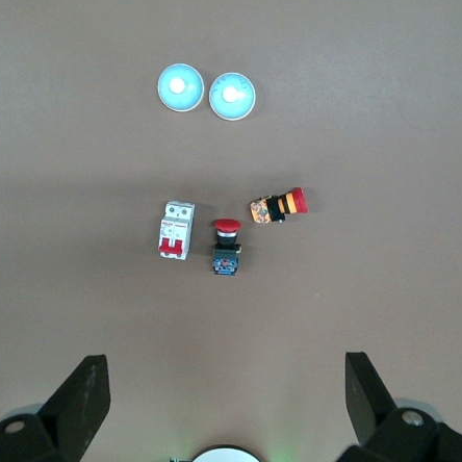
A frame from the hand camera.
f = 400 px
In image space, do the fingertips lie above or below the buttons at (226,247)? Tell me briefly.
In the picture, the fingertips are below the buttons at (226,247).
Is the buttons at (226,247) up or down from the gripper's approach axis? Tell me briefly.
Move the gripper down.
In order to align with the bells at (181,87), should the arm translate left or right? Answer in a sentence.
Relative to the end effector, the bells at (181,87) falls on the left.
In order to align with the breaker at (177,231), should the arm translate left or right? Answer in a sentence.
Relative to the end effector, the breaker at (177,231) falls on the left.
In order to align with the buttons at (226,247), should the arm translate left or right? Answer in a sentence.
Relative to the end effector, the buttons at (226,247) falls on the left.
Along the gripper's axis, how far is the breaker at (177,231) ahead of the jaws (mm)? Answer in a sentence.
The breaker at (177,231) lies ahead of the gripper tips, along the gripper axis, by 381 mm.
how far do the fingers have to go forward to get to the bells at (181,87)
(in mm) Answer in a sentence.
Ignoring sideways offset, the bells at (181,87) is ahead of the fingertips along the gripper's axis by 382 mm.
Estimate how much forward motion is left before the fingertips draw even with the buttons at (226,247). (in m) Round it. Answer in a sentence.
The fingertips would come level with the buttons at (226,247) after a forward move of 0.42 m.
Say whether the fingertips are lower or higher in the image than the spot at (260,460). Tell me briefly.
In the image, the fingertips appear higher than the spot at (260,460).
